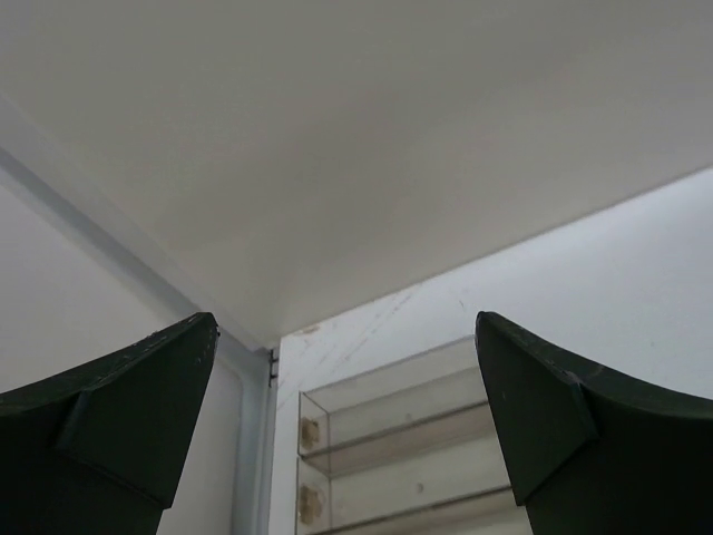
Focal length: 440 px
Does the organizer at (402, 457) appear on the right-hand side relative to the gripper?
Yep
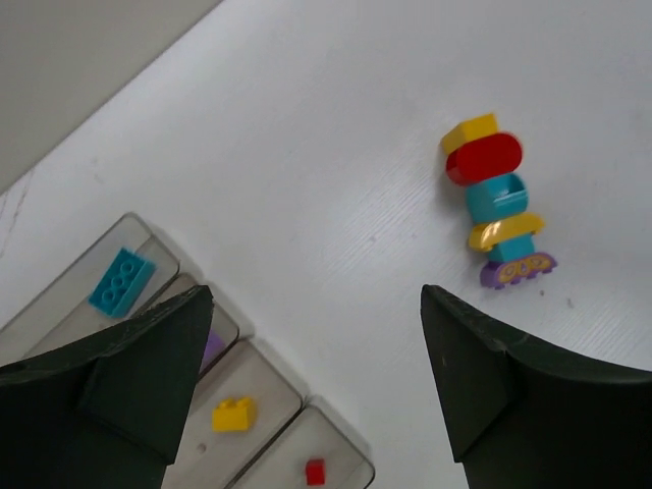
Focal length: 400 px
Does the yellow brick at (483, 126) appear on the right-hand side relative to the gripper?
Yep
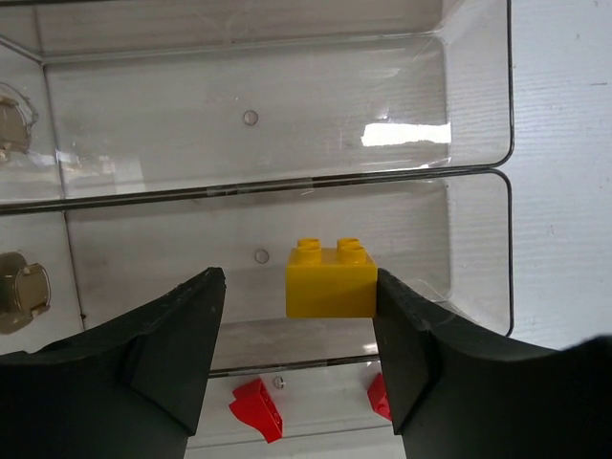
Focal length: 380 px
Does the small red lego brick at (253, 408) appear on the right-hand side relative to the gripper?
Nope
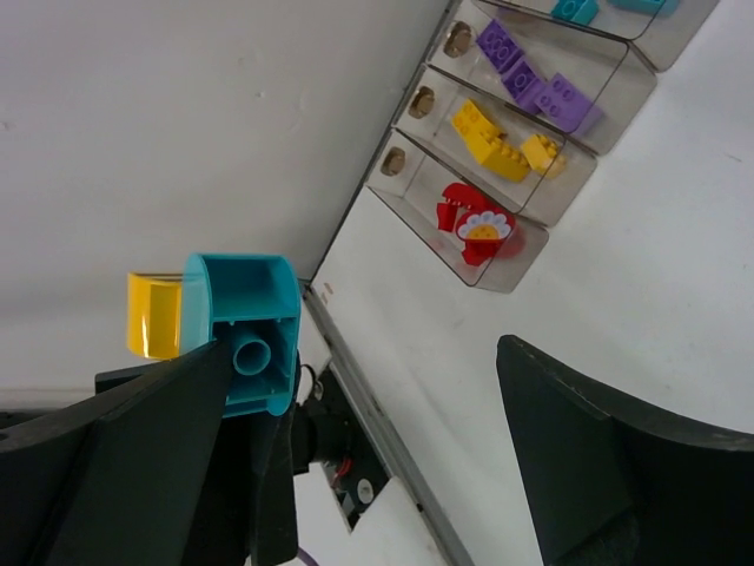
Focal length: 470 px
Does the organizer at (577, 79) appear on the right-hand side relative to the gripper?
Yep
